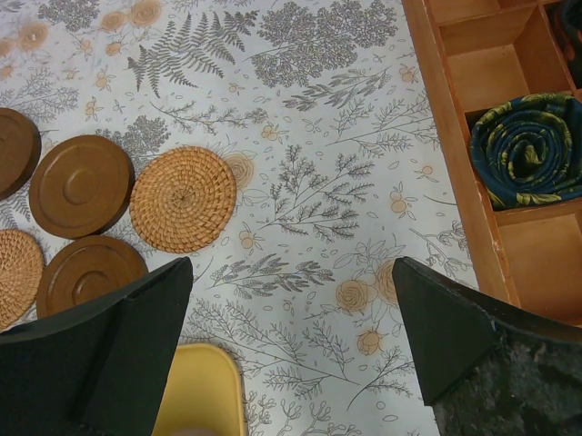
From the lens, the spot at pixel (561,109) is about 26.4 cm away.
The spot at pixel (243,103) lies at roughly 36.1 cm from the camera.
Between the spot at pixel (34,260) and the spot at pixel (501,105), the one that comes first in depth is the spot at pixel (501,105).
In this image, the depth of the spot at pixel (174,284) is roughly 12.8 cm.
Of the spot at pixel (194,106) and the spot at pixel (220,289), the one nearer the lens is the spot at pixel (220,289).
